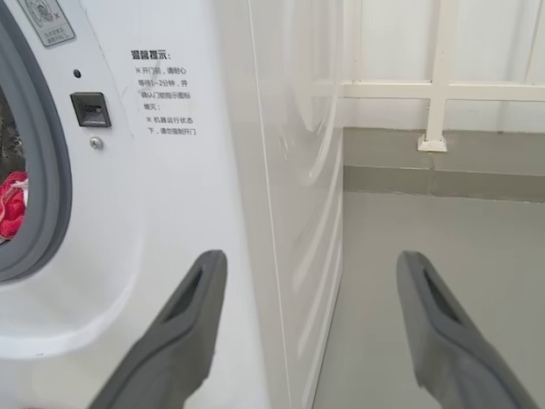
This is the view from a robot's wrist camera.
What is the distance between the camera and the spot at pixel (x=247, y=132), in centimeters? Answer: around 25.6cm
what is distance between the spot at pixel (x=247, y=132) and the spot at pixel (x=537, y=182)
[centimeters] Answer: around 90.2cm
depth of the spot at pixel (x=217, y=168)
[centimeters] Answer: around 24.7cm
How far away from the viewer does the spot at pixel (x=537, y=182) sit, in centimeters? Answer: around 92.1cm
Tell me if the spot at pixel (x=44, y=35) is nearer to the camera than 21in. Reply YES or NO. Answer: YES
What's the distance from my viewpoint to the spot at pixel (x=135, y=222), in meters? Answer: around 0.302m
